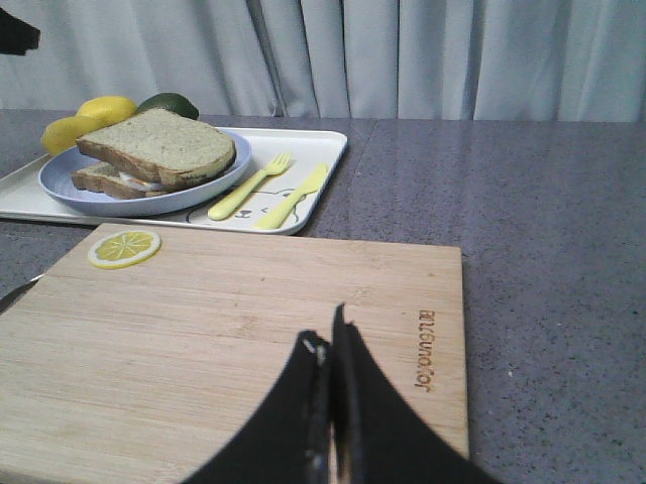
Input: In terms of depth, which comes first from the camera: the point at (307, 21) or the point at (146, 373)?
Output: The point at (146, 373)
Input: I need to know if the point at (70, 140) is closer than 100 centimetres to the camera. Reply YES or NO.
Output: YES
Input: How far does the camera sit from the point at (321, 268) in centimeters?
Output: 39 centimetres
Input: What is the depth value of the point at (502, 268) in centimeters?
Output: 41 centimetres
